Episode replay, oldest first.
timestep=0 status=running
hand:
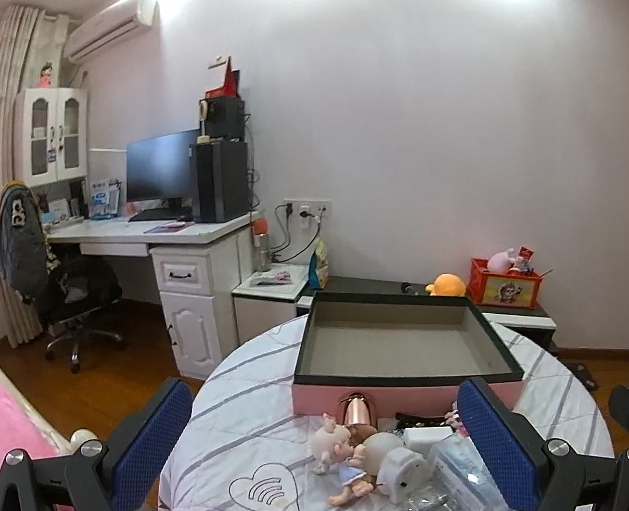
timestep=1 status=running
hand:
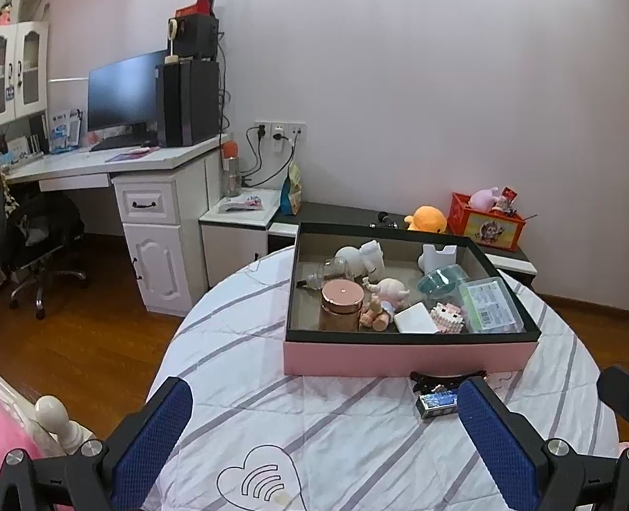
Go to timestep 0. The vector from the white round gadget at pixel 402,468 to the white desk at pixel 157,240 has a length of 1.28 m.
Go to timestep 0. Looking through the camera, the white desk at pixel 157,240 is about 1.24 m away.
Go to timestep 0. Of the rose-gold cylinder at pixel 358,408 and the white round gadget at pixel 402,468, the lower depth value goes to the white round gadget.
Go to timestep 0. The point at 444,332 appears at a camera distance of 0.51 m.
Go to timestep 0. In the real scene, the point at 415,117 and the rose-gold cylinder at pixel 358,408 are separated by 1.43 m, point to point.
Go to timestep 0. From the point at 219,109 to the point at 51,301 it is 1.31 m.
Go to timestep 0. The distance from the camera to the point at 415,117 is 1.39 m.
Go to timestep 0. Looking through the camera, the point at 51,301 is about 1.27 m away.
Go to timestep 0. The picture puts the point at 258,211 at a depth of 1.65 m.
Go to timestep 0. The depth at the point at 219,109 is 1.31 m.
